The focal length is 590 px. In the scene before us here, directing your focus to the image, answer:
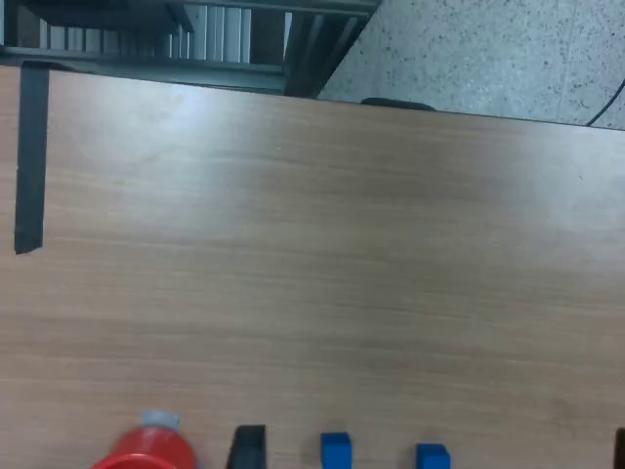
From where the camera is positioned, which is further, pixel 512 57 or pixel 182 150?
pixel 512 57

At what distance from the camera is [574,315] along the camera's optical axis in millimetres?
567

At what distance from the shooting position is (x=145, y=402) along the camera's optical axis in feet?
1.77

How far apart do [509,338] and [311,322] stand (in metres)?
0.19

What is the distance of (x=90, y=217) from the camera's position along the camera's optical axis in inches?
20.43

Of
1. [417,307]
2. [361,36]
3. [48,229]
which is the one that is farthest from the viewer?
[361,36]

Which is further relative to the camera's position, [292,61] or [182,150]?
[292,61]

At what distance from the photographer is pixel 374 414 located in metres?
0.56

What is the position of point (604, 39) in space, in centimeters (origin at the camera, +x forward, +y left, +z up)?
(123.4, -59.8, 40.3)

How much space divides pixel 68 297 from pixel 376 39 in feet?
2.87

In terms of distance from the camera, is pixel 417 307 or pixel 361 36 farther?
pixel 361 36

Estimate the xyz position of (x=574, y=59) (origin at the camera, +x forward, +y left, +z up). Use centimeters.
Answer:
(123.5, -53.8, 36.3)

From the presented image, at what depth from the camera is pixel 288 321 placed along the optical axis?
544 mm

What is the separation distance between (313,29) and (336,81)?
65.7 centimetres

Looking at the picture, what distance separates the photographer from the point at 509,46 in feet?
4.00

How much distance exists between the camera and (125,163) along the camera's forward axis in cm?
51.7

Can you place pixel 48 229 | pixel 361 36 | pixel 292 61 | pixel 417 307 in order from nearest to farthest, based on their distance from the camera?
pixel 48 229 → pixel 417 307 → pixel 292 61 → pixel 361 36

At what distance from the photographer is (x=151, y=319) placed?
1.748ft

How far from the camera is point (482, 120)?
1.773 ft

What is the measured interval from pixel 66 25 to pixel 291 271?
0.60m

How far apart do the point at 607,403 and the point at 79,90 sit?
0.56 m

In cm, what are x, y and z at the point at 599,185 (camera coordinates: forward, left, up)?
(55.7, -26.5, 4.7)

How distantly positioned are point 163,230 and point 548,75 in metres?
0.99
